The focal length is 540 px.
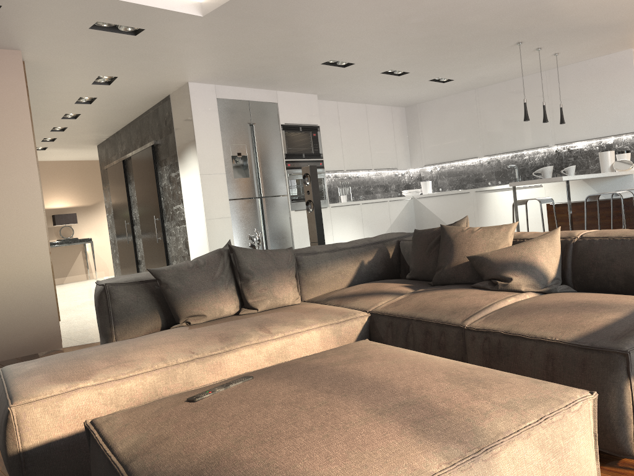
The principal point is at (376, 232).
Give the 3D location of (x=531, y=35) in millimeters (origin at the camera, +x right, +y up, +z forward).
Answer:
(1610, 2052, 5662)

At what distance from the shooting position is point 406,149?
30.2ft

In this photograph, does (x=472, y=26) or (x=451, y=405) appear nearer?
(x=451, y=405)

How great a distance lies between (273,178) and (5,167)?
299 cm

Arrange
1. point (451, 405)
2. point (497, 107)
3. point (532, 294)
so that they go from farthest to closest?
point (497, 107) > point (532, 294) > point (451, 405)

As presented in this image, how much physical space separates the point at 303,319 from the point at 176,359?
65cm

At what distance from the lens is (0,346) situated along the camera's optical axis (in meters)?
4.36

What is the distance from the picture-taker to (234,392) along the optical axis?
1.57m

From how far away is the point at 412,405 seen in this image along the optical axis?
1347mm

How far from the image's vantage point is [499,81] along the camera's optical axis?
7887 millimetres

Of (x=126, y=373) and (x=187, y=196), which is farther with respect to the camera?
(x=187, y=196)

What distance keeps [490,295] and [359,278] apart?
3.94 feet

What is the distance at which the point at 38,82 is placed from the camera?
5.47 meters

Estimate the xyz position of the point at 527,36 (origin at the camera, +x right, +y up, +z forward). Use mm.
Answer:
(1573, 2049, 5691)

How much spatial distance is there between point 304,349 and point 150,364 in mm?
675

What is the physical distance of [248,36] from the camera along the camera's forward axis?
15.6 ft

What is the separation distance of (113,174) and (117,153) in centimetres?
39

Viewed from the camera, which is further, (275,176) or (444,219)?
(444,219)

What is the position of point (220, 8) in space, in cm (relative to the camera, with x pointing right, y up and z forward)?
(-117, 167, 407)

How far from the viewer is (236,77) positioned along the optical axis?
6080 mm

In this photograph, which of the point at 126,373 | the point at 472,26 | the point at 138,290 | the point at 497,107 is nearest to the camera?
the point at 126,373

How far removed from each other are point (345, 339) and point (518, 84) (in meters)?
6.16

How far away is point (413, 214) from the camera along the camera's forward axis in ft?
29.1
